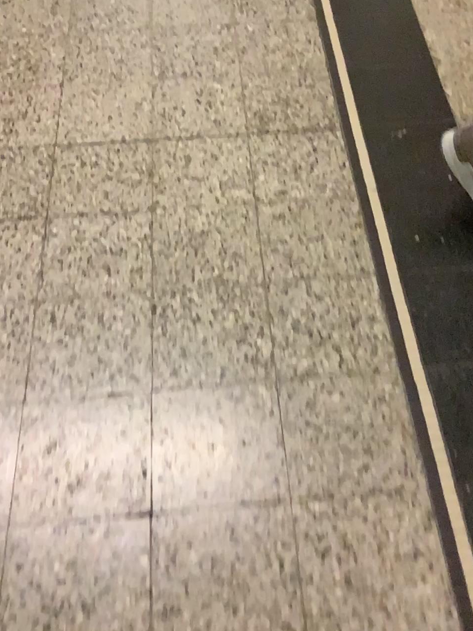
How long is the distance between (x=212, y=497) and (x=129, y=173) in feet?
2.32

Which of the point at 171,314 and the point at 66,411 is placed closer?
the point at 66,411

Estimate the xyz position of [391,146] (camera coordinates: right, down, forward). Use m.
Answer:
(0.32, -0.35, 1.61)

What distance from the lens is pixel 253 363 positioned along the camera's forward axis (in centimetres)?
131

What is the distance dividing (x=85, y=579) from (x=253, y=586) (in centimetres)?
23

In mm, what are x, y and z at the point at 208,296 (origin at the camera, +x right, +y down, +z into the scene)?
(-49, -35, 1395)

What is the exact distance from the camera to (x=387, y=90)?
172 centimetres

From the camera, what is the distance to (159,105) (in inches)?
67.0

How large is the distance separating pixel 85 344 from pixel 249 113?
0.66 metres

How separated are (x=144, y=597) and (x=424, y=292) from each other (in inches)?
26.8

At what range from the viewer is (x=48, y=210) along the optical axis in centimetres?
152

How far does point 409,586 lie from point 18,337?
2.40 ft

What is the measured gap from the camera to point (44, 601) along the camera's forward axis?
3.60 feet

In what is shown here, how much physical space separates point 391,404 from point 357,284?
0.24 metres

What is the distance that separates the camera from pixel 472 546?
1124mm

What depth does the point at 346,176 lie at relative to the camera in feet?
5.12

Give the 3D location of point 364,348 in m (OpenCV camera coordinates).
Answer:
(0.21, 0.05, 1.32)

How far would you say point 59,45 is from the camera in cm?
185

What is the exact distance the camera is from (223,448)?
1.22 meters
